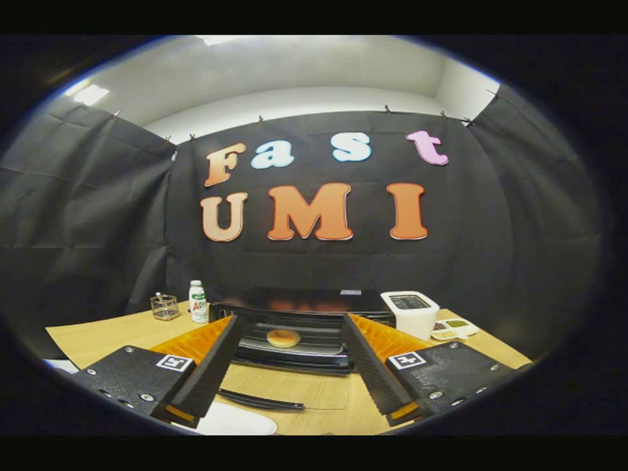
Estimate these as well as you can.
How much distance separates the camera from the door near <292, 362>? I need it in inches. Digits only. 12.8
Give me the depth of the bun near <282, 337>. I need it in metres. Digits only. 0.379
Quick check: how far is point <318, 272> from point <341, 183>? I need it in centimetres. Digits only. 45.1
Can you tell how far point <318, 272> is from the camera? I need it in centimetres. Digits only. 89.3
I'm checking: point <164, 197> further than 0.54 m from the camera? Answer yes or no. yes
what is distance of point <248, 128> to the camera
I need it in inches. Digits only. 41.1
